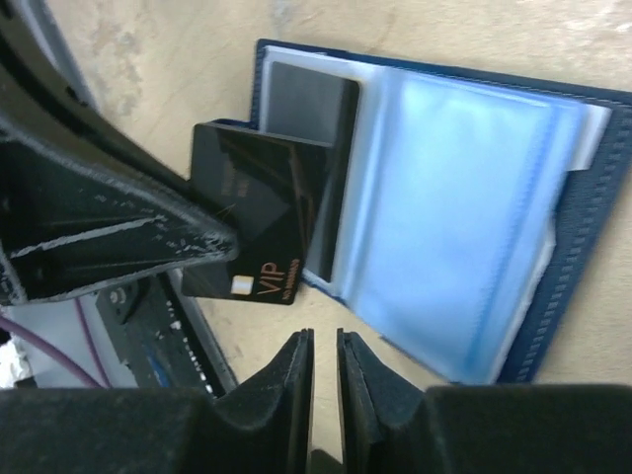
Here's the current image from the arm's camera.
In the depth comparison of the spot at pixel [593, 367] and the spot at pixel [374, 93], the closer one is the spot at pixel [593, 367].
The spot at pixel [380, 156] appears at a camera distance of 15.6 cm.
The camera is separated from the spot at pixel [540, 270] by 12.4 cm.
